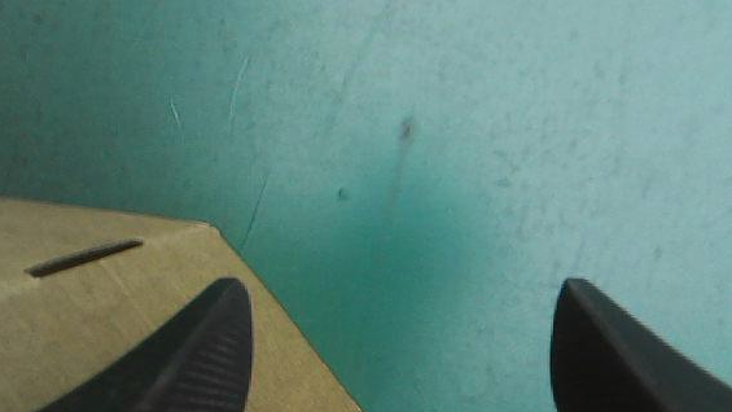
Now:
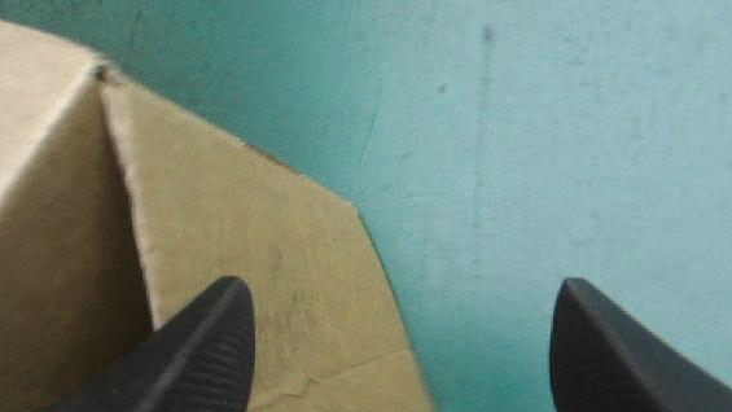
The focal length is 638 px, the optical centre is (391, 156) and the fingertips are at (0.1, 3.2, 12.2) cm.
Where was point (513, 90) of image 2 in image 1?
[426, 208]
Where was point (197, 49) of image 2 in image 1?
[27, 90]
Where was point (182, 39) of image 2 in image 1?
[6, 73]
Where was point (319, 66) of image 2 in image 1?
[190, 138]
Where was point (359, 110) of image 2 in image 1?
[236, 206]
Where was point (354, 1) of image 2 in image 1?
[244, 56]
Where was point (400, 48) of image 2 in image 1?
[297, 130]
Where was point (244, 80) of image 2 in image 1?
[88, 142]
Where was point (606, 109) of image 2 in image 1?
[527, 246]
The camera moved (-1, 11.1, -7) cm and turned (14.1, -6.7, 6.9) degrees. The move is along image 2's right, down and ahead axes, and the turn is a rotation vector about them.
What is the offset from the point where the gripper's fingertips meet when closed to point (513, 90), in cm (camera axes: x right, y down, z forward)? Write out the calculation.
Same point in image 1: (426, 208)
Lens distortion: small
With the camera's turn undone = (426, 208) rotated by (-14.1, 6.7, -6.9) degrees = (522, 365)
Parallax in y = 365 − 90 = 275 px
Pixels from centre = 365 − 156 = 209 px
Depth = (focal length × move down − pixels from centre × move ahead) / parallax = (638 × 11.1 − 209 × (-7)) / 275 = (7081.8 − (-1463)) / 275 = 8544.8 / 275 = 31.1 cm
Right of the camera = (x − centre x) × depth / focal length = (513 − 391) × 31.1 / 638 = 5.9 cm
Down from the camera = (y − centre y) × depth / focal length = (90 − 156) × 31.1 / 638 = -3.2 cm
From the fingertips = (right, down, depth) − fingertips = (5.9, -3.2, 31.1) − (0.1, 3.2, 12.2) = (5.8, -6.4, 18.9) cm
Between the fingers? no
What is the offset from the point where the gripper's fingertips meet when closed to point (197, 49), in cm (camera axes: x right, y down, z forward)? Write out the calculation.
Same point in image 1: (27, 90)
Lens distortion: small
With the camera's turn undone = (27, 90) rotated by (-14.1, 6.7, -6.9) degrees = (121, 285)
Parallax in y = 285 − 49 = 236 px
Pixels from centre = 285 − 156 = 129 px
Depth = (focal length × move down − pixels from centre × move ahead) / parallax = (638 × 11.1 − 129 × (-7)) / 236 = (7081.8 − (-903)) / 236 = 7984.8 / 236 = 33.8 cm
Right of the camera = (x − centre x) × depth / focal length = (197 − 391) × 33.8 / 638 = -10.3 cm
Down from the camera = (y − centre y) × depth / focal length = (49 − 156) × 33.8 / 638 = -5.7 cm
From the fingertips = (right, down, depth) − fingertips = (-10.3, -5.7, 33.8) − (0.1, 3.2, 12.2) = (-10.4, -8.9, 21.6) cm
Between the fingers? no
